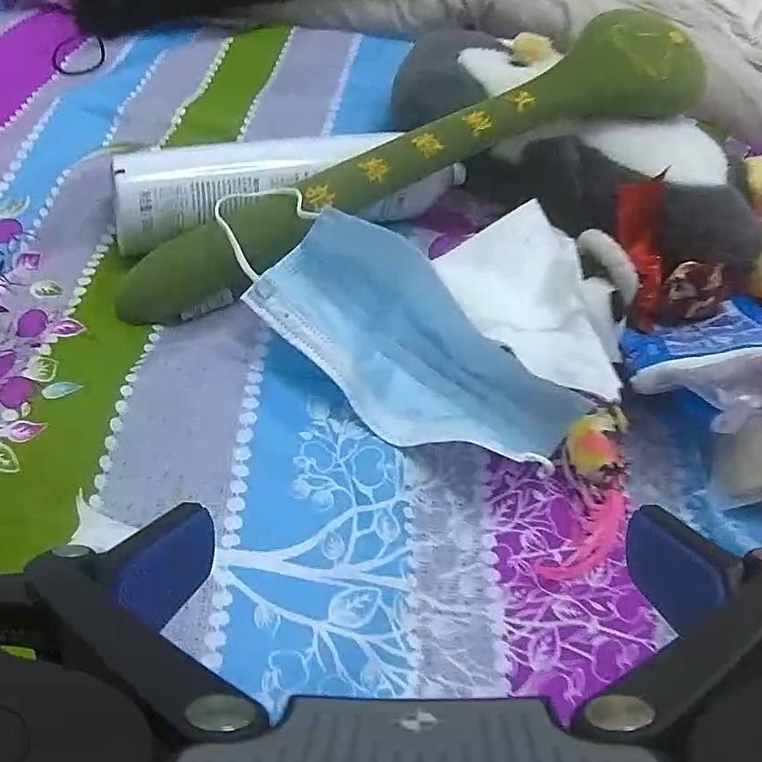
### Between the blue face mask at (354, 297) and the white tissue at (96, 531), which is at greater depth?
The blue face mask.

